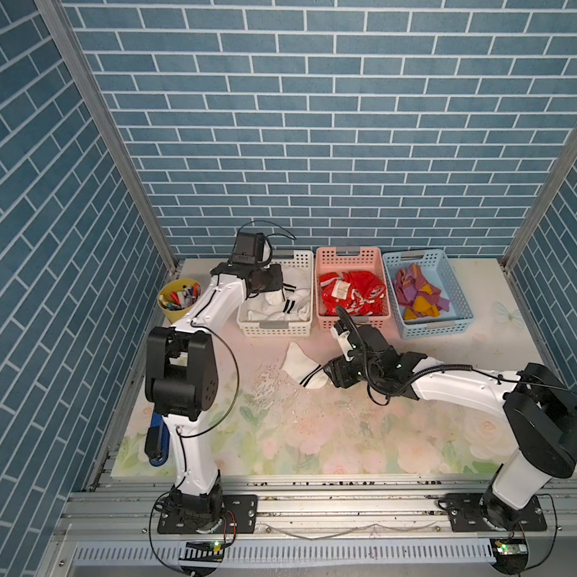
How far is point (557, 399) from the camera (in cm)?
48.6
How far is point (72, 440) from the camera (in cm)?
78.0
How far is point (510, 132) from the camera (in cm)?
92.1
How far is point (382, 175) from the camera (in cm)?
101.2
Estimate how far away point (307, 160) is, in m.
0.978
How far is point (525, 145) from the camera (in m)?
0.948
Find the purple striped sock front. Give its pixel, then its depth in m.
(419, 299), 1.050 m
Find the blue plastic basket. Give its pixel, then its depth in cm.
(433, 265), 119.7 cm
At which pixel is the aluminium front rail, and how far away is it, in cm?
(298, 508), 76.7 cm
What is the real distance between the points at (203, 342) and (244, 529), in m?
0.466
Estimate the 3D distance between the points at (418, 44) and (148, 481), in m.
1.145
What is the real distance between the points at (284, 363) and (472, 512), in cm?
55.5
